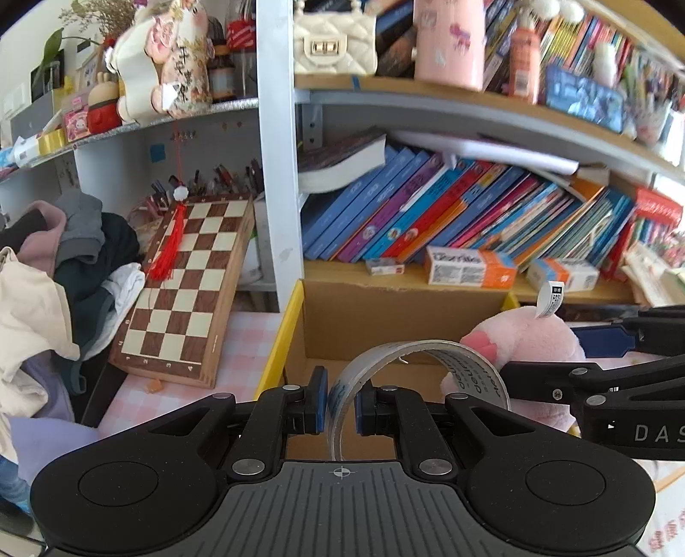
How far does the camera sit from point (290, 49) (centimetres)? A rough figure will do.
28 centimetres.
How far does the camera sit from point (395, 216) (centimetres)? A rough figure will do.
47 centimetres.
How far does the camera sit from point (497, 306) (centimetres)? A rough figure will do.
33 centimetres.
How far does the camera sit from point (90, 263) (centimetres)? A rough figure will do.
35 centimetres.
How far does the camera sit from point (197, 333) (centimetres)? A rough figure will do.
34 centimetres.
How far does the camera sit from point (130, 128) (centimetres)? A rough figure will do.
37 centimetres.
